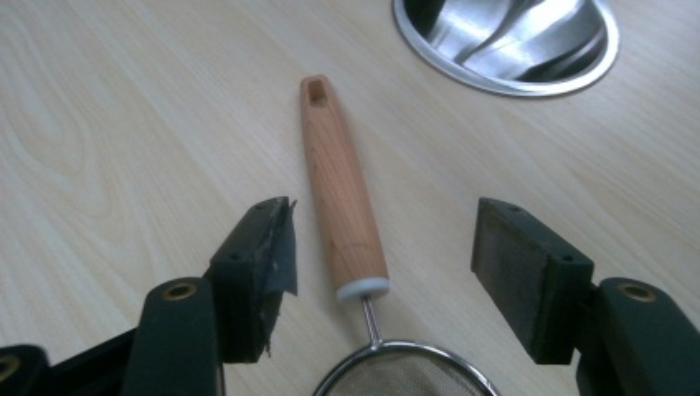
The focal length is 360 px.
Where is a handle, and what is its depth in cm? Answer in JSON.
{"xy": [340, 198], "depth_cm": 14.6}
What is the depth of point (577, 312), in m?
0.070
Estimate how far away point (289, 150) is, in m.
0.182
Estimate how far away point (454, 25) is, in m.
0.221
